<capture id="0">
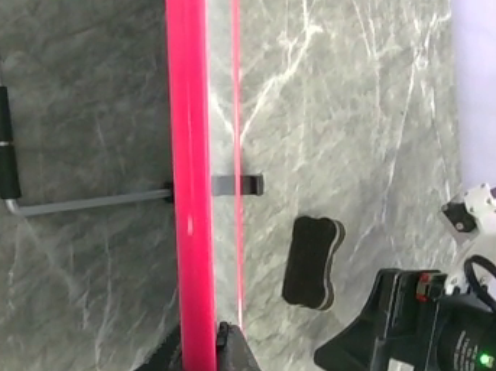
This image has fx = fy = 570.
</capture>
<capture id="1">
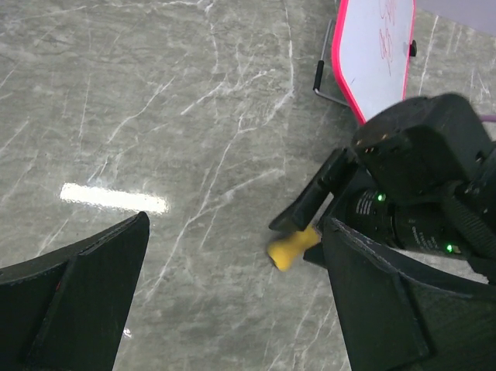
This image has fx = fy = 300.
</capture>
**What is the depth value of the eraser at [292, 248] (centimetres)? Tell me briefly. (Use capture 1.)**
I'd say 40.5 cm.

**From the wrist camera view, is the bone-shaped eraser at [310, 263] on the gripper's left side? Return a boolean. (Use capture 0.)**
False

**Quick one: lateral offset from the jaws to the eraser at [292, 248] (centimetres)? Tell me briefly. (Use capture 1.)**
Around 6.4 cm to the right.

